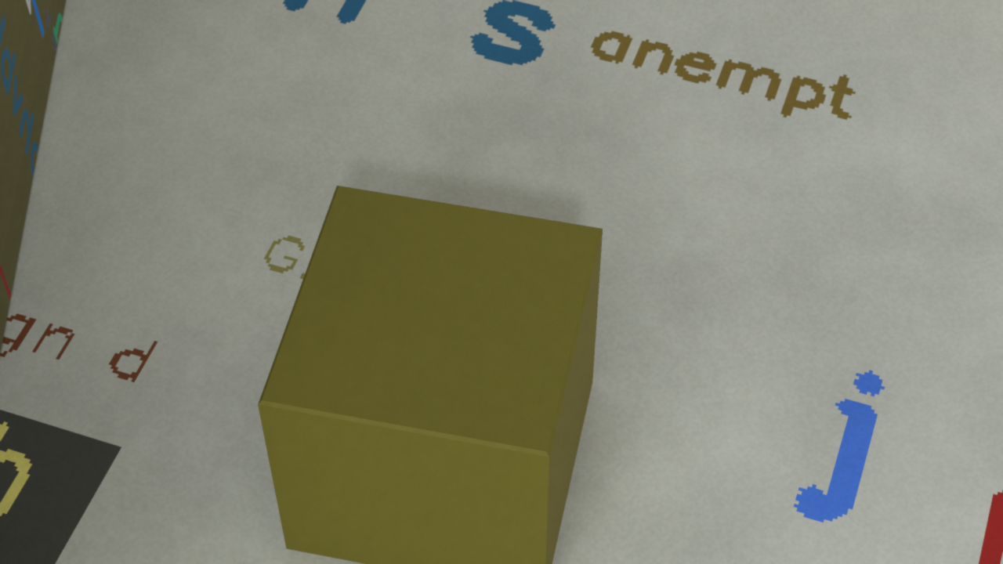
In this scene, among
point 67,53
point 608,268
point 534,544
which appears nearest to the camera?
point 534,544

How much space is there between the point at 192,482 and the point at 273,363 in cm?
4.8

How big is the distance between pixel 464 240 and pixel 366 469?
40mm

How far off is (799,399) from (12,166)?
151 mm

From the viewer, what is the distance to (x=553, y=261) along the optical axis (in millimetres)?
279

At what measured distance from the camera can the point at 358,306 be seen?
27.3cm

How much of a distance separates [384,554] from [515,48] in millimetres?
124

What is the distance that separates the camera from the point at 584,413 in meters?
0.31

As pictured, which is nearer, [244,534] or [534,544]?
[534,544]

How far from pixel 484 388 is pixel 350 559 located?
1.92 inches

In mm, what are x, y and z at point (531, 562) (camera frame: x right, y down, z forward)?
(5, 45, 282)

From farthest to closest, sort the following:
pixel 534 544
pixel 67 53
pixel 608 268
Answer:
pixel 67 53, pixel 608 268, pixel 534 544

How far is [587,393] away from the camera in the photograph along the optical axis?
30.9cm

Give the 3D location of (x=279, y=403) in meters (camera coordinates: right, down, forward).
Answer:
(-0.033, 0.018, 0.262)

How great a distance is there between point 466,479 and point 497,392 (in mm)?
14

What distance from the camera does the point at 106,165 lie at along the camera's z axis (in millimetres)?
350

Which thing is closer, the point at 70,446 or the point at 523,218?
the point at 523,218

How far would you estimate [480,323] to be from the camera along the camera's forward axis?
27.1 centimetres

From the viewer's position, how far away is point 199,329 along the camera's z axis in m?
0.33

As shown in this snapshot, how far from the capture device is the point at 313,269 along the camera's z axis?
10.94 inches

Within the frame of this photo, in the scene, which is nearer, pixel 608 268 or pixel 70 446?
pixel 70 446

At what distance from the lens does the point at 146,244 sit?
338mm

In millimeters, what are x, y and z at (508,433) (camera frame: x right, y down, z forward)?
(1, 22, 259)
